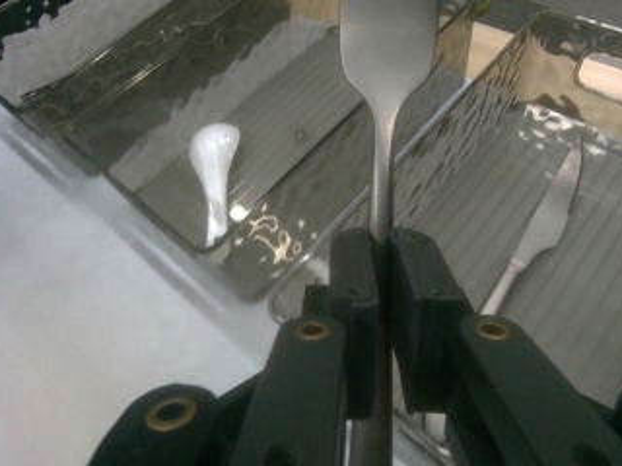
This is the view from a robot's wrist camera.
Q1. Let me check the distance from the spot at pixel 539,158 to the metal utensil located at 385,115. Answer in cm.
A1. 25.4cm

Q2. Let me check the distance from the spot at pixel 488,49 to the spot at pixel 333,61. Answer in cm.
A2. 13.7cm

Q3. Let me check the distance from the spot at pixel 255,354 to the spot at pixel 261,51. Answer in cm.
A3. 25.3cm

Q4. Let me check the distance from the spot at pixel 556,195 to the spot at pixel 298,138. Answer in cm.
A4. 19.7cm

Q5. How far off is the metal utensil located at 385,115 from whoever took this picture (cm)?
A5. 8.9cm

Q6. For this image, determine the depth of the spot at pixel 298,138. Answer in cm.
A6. 34.5cm

